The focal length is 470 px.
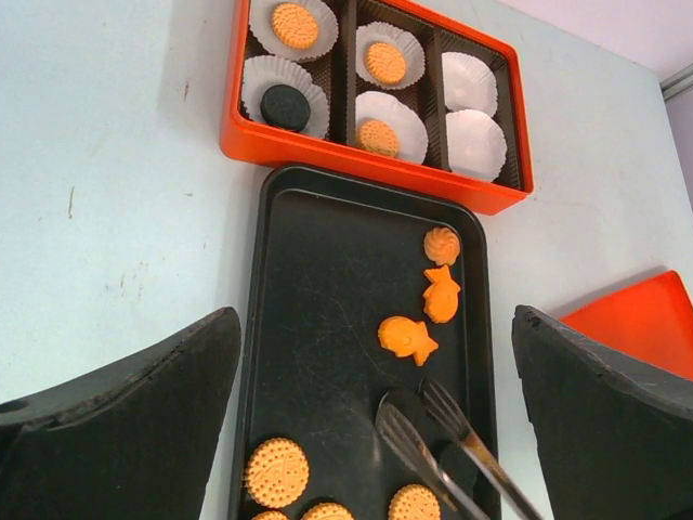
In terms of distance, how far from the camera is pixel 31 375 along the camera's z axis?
32.0 cm

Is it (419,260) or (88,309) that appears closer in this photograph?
(88,309)

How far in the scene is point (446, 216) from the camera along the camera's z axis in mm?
489

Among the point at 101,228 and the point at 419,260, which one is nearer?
the point at 101,228

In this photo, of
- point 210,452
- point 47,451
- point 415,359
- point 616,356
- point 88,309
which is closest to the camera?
point 47,451

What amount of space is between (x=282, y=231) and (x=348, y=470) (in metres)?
0.211

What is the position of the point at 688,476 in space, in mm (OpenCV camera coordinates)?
(48, 30, 61)

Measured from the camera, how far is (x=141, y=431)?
0.090 meters

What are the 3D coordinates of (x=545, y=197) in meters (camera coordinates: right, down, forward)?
(0.255, -0.080, 0.579)

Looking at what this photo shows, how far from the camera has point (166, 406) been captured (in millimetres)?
100

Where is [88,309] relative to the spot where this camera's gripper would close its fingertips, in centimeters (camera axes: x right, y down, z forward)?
(-19.3, 1.7, 19.4)

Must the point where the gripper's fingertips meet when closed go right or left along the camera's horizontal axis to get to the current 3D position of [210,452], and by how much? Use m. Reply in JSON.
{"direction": "left", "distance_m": 0.045}

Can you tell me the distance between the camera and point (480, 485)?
41.9 cm

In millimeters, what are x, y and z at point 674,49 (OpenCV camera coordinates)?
(555, -357, 744)

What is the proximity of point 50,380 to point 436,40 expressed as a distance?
480mm

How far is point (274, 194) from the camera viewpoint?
42.3cm

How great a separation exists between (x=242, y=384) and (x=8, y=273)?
0.175 metres

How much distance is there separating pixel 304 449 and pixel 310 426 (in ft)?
0.058

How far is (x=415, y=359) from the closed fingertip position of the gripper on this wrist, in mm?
299

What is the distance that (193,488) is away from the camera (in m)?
0.114

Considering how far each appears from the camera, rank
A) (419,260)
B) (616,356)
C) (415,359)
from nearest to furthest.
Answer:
(616,356) < (415,359) < (419,260)

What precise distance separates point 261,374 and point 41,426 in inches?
12.66

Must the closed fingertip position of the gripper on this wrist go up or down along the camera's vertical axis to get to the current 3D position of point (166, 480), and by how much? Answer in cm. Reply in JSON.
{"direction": "down", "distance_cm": 2.8}

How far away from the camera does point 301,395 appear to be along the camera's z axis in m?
0.386

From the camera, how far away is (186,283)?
37.6 cm

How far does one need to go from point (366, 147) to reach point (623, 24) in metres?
0.539
